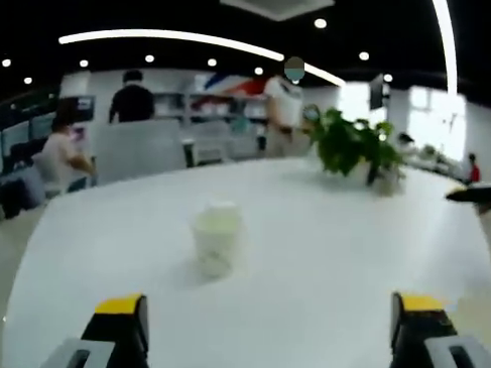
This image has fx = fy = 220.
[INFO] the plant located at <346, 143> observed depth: 27.2 in
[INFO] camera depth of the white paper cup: 11.7 in
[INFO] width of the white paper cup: 2.4 in
